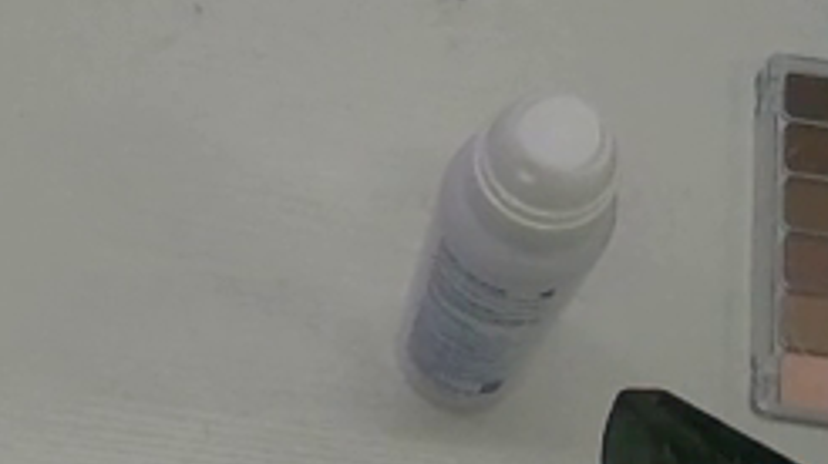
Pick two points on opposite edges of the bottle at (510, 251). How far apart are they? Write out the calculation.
Real size ~ 3.8 cm
Endpoints: (440, 204), (571, 292)
Size in the image = sqrt((571 - 440)**2 + (292 - 204)**2) = 158 px
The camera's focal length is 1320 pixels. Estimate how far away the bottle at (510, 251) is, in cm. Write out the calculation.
Distance = focal length * real size / size in the image = 1320 * 3.8 / 158 = 31.7 cm
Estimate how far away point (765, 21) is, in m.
0.474
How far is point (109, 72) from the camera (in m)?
0.464
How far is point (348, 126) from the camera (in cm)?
45.8
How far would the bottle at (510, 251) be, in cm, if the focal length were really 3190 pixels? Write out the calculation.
Distance = focal length * real size / size in the image = 3190 * 3.8 / 158 = 76.7 cm
